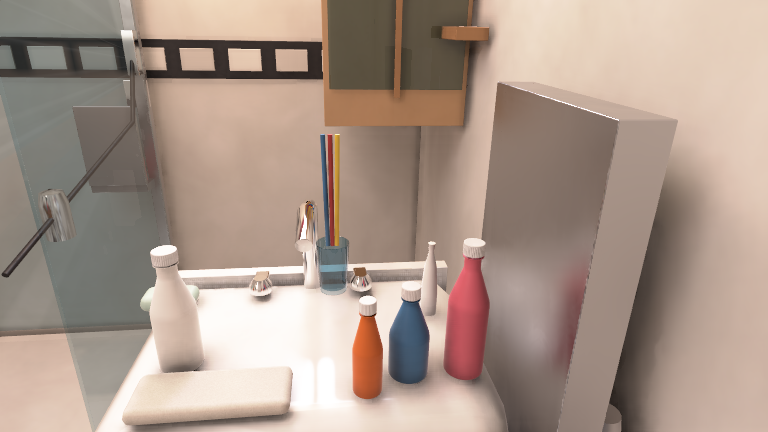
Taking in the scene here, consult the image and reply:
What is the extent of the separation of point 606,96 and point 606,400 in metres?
0.407

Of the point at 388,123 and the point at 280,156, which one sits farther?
the point at 280,156

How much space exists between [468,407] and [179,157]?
5.495 ft

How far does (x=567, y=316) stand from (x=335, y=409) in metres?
0.311

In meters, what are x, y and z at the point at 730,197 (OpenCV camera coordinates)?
(0.343, -0.018, 0.471)

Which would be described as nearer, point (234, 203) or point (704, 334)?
point (704, 334)

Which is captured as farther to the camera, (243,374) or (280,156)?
(280,156)

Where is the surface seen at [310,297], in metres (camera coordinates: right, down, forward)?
(-0.132, 0.147, 0.856)

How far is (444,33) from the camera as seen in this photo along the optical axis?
1.212 m

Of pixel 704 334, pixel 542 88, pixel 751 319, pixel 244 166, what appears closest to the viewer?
pixel 751 319

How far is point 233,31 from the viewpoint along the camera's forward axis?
177.6 cm

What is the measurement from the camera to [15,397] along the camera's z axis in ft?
5.691

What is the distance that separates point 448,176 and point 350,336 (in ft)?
3.002

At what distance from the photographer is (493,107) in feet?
3.703

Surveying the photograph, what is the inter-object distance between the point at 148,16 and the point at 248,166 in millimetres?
644

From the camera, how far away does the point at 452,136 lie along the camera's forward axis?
1503mm

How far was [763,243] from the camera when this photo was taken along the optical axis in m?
0.436

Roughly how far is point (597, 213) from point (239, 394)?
47.2 cm

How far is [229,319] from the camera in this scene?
788mm

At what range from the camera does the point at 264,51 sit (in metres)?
1.808

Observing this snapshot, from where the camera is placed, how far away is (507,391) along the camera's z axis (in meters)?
0.730

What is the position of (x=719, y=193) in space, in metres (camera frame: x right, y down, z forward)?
(0.342, -0.023, 0.484)

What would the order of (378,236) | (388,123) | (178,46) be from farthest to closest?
(378,236) → (178,46) → (388,123)
